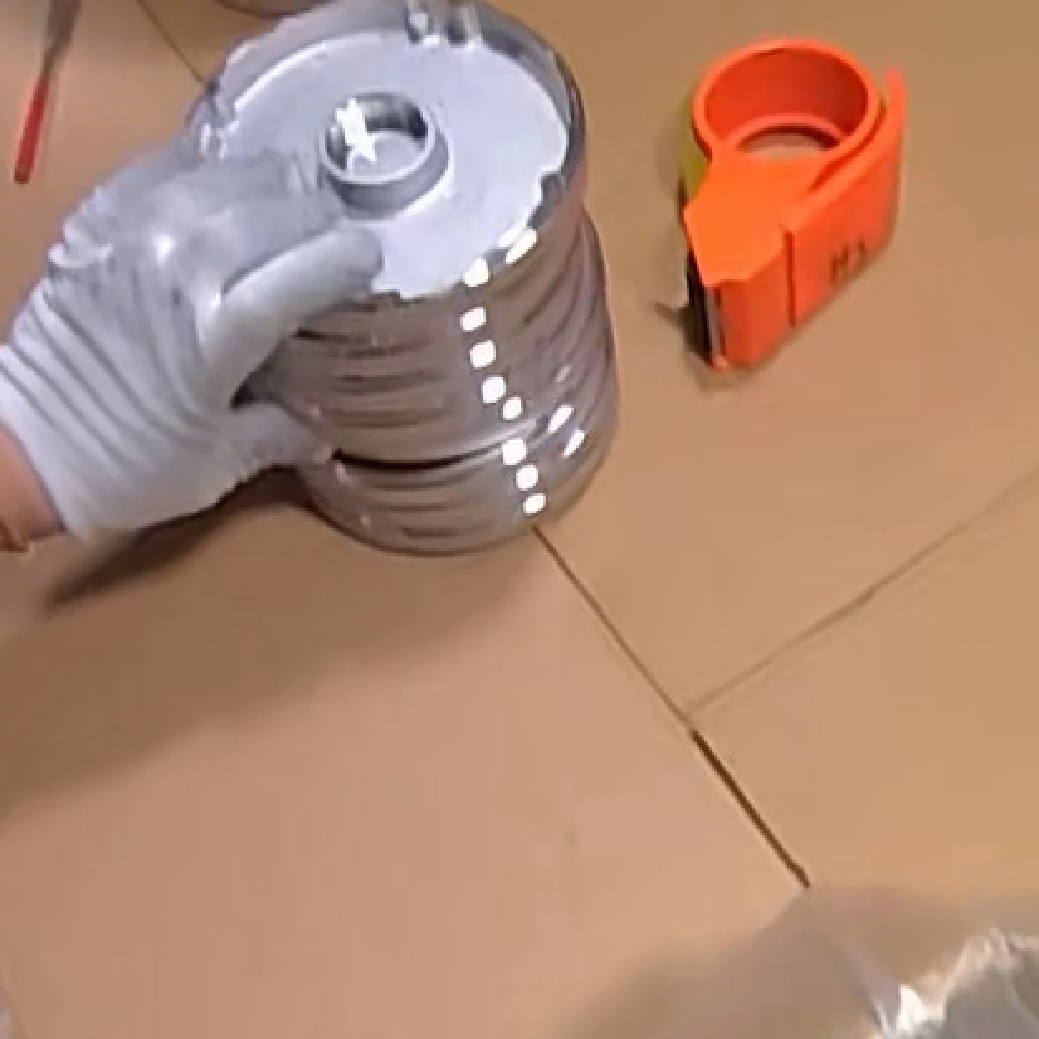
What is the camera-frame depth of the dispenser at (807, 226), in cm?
66.2
